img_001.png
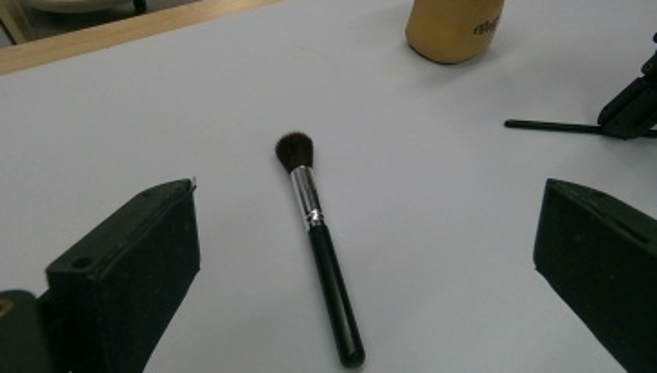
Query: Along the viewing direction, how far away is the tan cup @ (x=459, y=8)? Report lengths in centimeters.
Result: 31
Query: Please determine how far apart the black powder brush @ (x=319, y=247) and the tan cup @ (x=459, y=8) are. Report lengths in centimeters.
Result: 23
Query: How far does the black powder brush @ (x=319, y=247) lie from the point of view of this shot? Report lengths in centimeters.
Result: 21
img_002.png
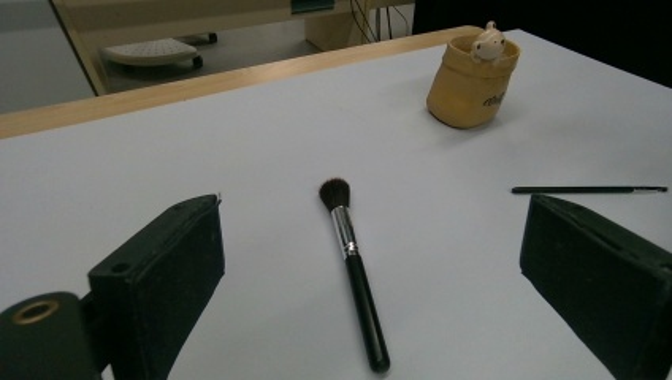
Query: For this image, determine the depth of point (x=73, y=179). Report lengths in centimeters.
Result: 29
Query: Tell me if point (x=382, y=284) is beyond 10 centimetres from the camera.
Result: Yes.
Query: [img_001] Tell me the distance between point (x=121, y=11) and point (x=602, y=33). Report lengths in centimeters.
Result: 184
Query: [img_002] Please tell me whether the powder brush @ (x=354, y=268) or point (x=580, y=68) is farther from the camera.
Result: point (x=580, y=68)
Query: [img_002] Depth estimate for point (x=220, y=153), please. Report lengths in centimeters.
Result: 33
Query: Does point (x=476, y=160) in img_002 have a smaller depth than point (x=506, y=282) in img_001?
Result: No.
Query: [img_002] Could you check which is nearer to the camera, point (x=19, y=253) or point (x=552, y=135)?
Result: point (x=19, y=253)
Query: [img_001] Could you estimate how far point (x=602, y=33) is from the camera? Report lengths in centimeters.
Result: 40
